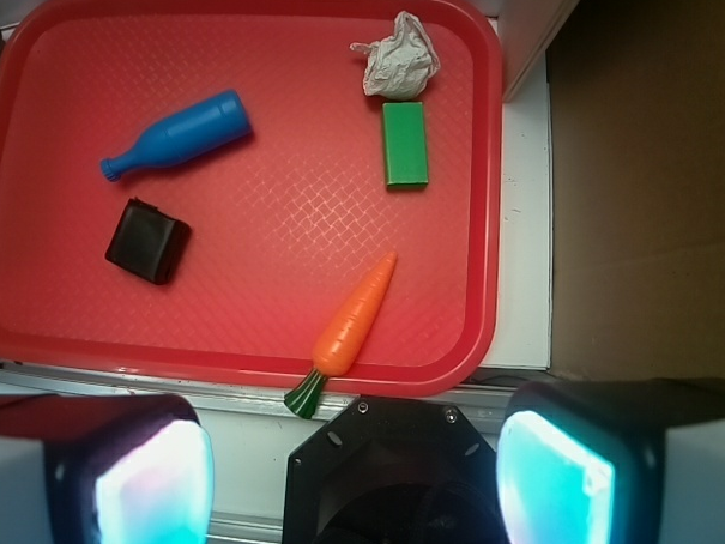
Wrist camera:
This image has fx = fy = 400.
Give the pixel coordinates of the red tray. Return JSON.
=> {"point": [276, 331]}
is there an orange carrot here
Return JSON.
=> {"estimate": true}
Say the depth of the blue bottle. I need it in inches. Return JSON.
=> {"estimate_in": 10.8}
Where in the image can you see the green block? Return JSON.
=> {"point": [406, 143]}
the depth at point <181, 309>? I need it in inches. Return JSON.
=> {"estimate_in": 11.4}
How distant is point <702, 74> from point <10, 138>? I need it in inches. Return JSON.
=> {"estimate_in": 18.7}
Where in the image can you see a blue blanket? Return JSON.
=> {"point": null}
